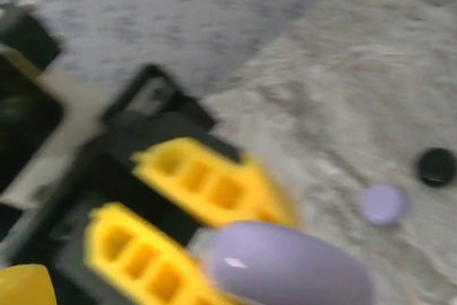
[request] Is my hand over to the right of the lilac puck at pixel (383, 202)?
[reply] No
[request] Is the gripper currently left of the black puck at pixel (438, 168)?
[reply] Yes
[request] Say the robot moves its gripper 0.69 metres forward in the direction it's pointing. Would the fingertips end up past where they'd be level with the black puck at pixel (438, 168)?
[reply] Yes
